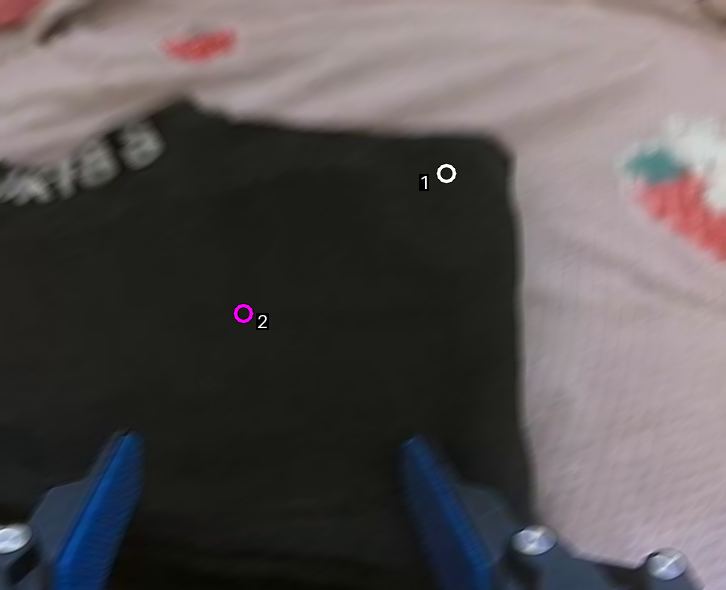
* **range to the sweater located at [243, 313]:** 15.0 cm
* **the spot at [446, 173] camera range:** 17.7 cm
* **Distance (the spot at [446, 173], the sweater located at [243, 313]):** 8.9 cm
